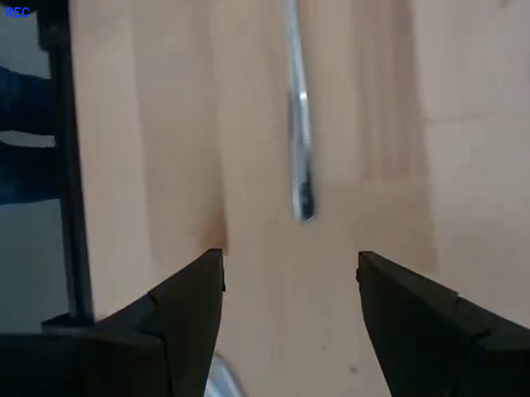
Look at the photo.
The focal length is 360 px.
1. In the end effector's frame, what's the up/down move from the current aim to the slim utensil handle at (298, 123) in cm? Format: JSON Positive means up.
{"up_cm": 3.1}
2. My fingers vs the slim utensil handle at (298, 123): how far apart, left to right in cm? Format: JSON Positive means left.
{"left_cm": -0.7}
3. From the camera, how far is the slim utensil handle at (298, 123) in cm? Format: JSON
{"result_cm": 16.3}
